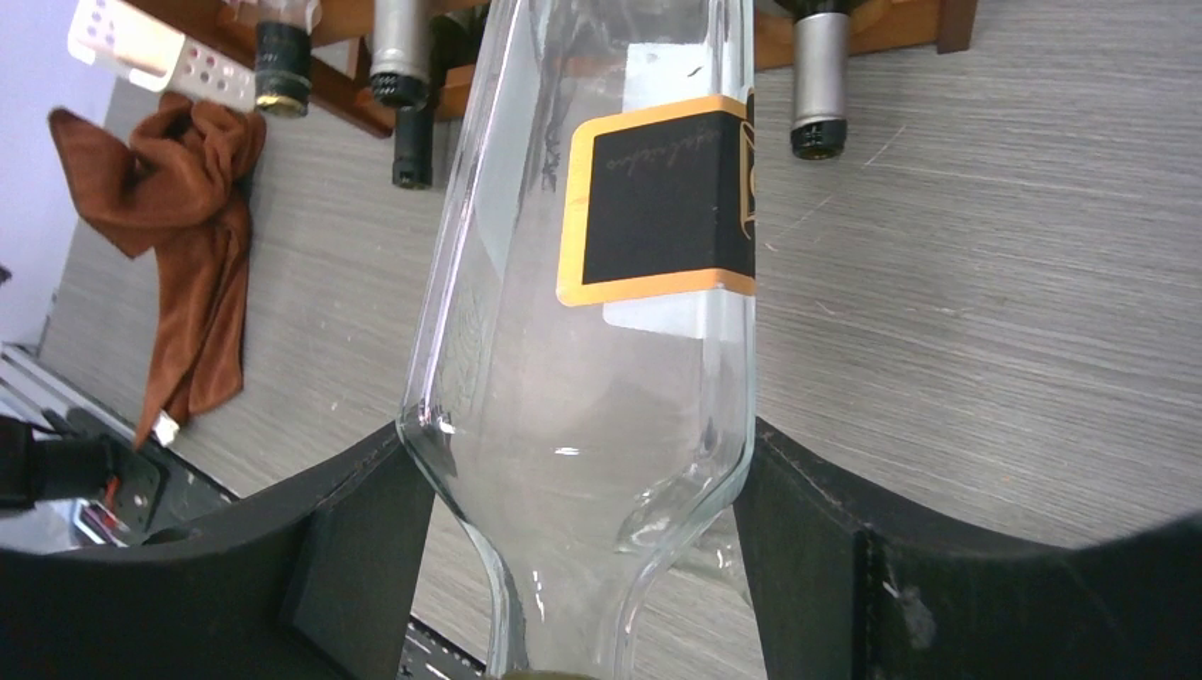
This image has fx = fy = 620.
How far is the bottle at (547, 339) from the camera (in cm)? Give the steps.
Actual size ≈ 6.4 cm
Opposite edges: (416, 339), (753, 339)
Apparent size = 753 - 416 = 337 px
Distance = focal length * actual size / apparent size = 620 * 6.4 / 337 = 11.8 cm
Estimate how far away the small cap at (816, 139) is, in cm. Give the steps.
Actual size ≈ 2.7 cm
Opposite edges: (791, 139), (845, 139)
Apparent size = 845 - 791 = 54 px
Distance = focal length * actual size / apparent size = 620 * 2.7 / 54 = 31.0 cm
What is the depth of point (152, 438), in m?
0.614
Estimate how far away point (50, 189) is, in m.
0.774
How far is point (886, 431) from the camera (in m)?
0.322
